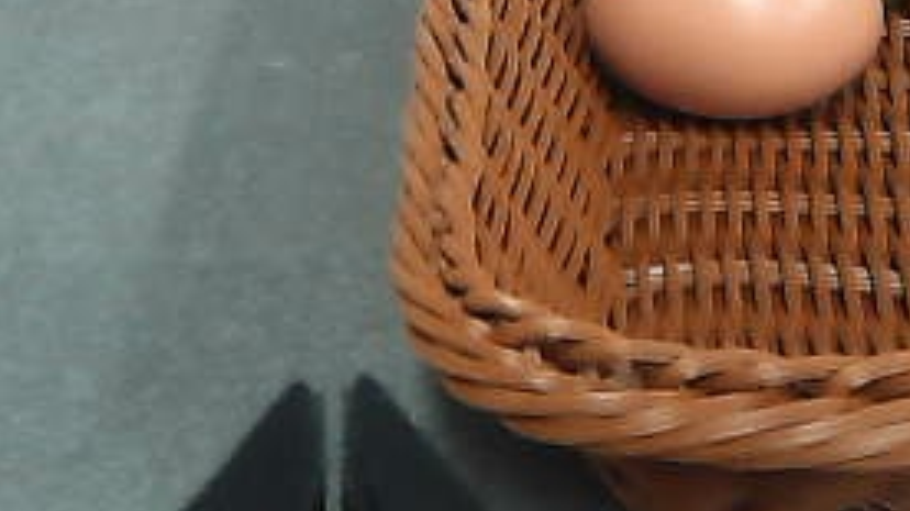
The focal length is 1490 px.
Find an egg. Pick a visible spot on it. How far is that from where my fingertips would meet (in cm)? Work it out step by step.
Where the fingertips would meet: pixel (346, 423), depth ≈ 12.3 cm
Egg: pixel (730, 11), depth ≈ 29.8 cm
Ahead = object depth - fingertip depth = 29.8 - 12.3 = 17.5 cm
Right of the fingertips ≈ 7.8 cm
Down from the fingertips ≈ -4.0 cm
Distance = sqrt(ahead^2 + right^2 + down^2) = sqrt(17.5^2 + 7.8^2 + (-4.0)^2) = 19.6 cm
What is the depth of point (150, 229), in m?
0.327
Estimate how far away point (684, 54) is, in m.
0.301
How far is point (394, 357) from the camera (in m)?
0.287
